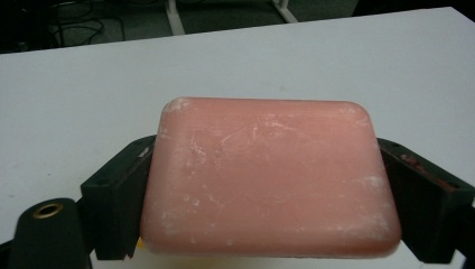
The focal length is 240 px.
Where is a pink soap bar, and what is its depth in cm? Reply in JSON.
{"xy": [268, 187], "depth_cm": 7.2}
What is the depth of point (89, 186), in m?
0.061
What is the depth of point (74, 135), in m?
0.218
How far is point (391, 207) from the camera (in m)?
0.071
